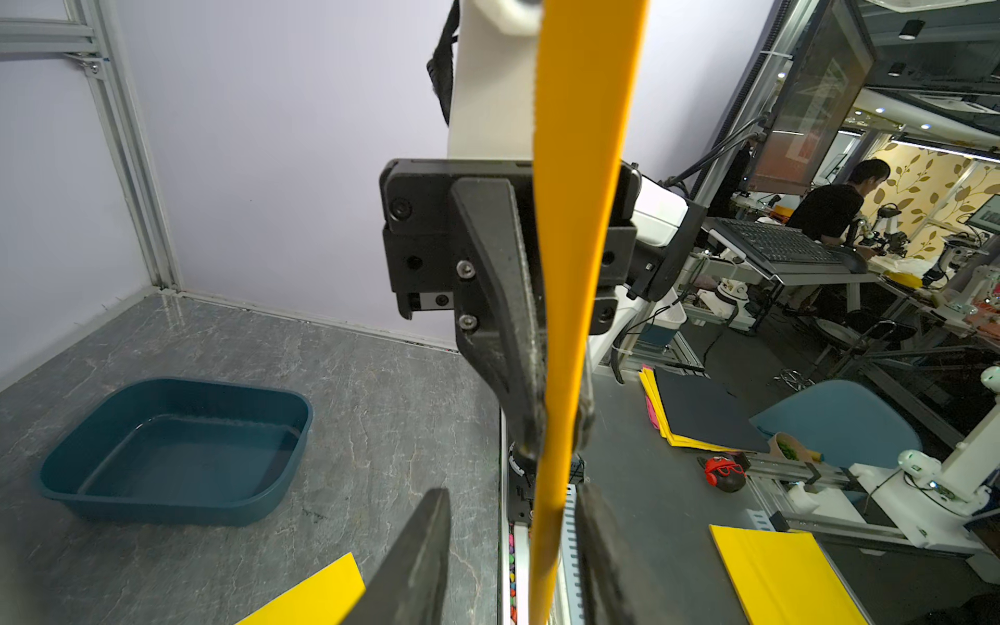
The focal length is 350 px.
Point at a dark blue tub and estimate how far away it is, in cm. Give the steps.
Position in the image: (185, 450)
Edges: (170, 523), (178, 379)
Apparent size = √((178 − 170)² + (523 − 379)²) = 144 px
Actual size ≈ 18.0 cm
Depth = focal length × actual size / apparent size = 350 × 18.0 / 144 = 43.8 cm
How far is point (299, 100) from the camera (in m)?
0.594
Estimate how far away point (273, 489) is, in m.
0.411
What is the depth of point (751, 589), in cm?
51.9
